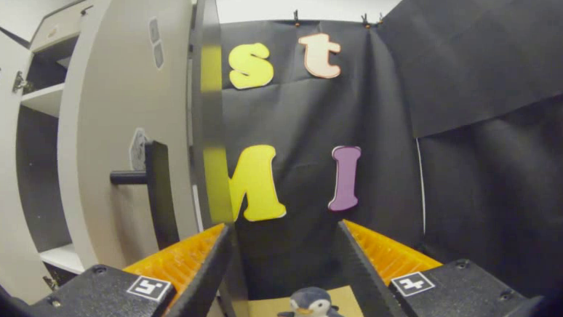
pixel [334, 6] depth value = 99.3 cm
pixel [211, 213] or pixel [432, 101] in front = pixel [211, 213]
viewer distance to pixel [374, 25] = 97.2 cm
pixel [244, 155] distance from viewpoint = 85.1 cm
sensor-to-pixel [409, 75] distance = 87.4 cm
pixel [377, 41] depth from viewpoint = 95.8 cm
